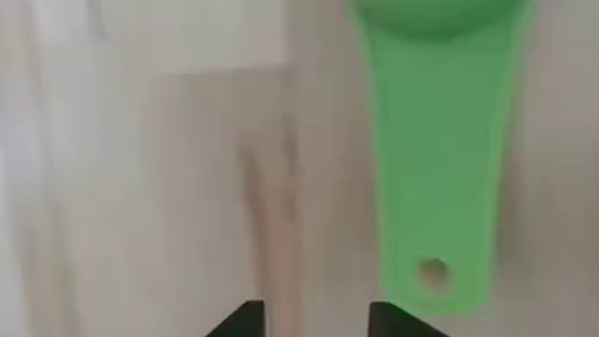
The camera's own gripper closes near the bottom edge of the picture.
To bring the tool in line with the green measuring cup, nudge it right.
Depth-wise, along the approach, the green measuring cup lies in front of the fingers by 30 mm.
